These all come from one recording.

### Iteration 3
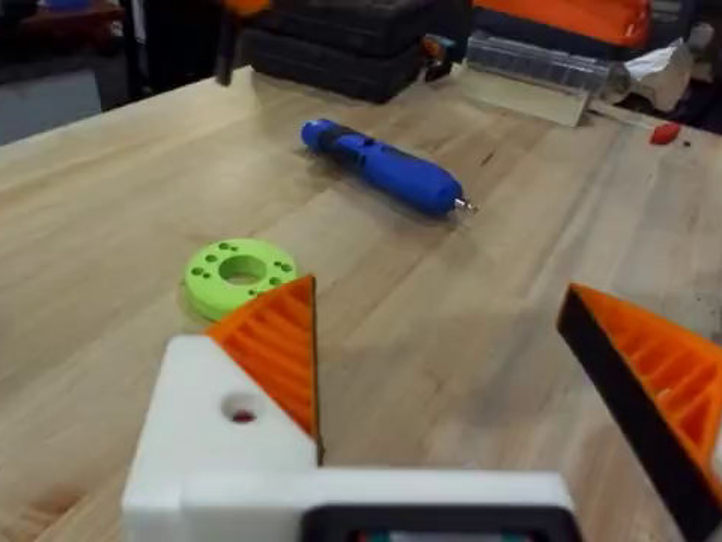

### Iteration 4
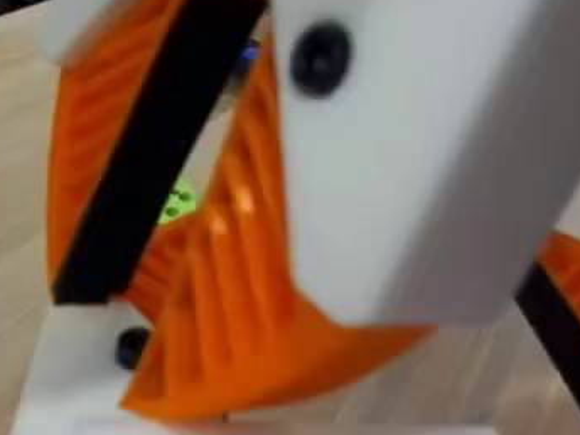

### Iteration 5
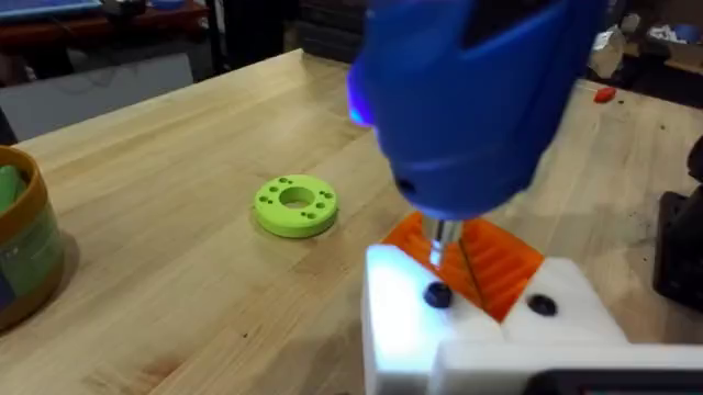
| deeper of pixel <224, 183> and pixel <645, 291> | pixel <224, 183> |
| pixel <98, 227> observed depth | 15.8 inches |
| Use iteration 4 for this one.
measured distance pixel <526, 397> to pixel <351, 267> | 12.5 inches |
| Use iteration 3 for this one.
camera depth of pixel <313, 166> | 24.5 inches |
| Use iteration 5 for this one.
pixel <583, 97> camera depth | 30.5 inches |
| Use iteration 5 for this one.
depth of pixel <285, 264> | 14.9 inches |
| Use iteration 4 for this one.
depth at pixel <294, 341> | 4.2 inches |
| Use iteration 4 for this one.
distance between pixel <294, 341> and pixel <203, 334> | 0.8 inches |
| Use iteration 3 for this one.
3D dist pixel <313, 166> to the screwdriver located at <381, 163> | 3.6 inches |
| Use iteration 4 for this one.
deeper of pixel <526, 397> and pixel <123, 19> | pixel <526, 397> |
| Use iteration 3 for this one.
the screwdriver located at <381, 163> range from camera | 22.4 inches |
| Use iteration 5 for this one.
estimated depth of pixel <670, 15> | 50.2 inches |
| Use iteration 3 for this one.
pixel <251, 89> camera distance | 30.9 inches |
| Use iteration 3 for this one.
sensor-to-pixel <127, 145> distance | 23.8 inches |
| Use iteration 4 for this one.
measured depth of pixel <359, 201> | 3.6 inches |
